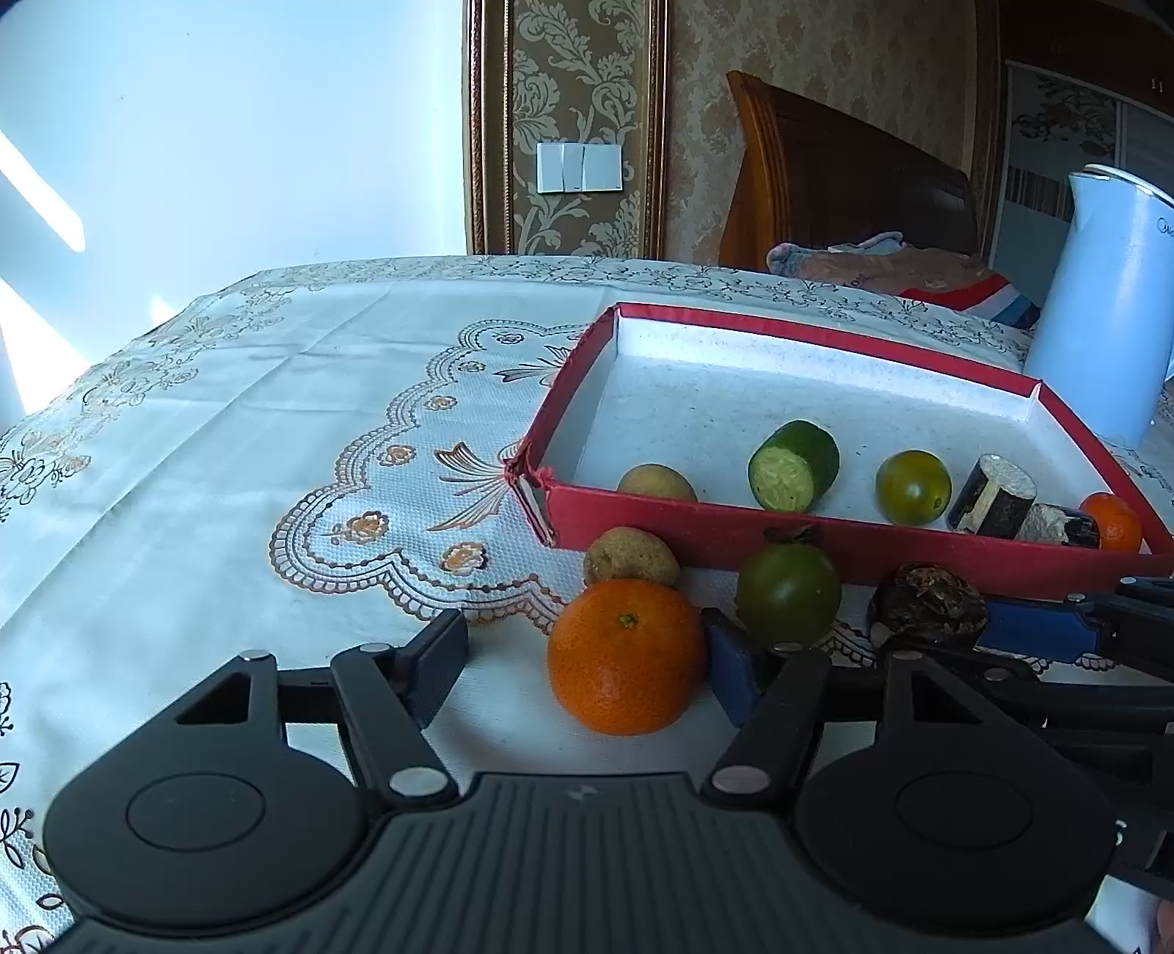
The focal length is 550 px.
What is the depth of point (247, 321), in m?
0.433
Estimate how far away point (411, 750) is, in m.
0.067
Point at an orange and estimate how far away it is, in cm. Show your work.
Position in the image: (625, 647)
Edge pixels: (547, 657), (706, 657)
Size in the image = 706 - 547 = 159 px
Physical size ≈ 4.1 cm
Distance = focal length × physical size / size in the image = 550 × 4.1 / 159 = 14.2 cm
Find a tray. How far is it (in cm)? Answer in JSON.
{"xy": [682, 389], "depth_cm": 30.6}
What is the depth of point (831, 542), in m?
0.169
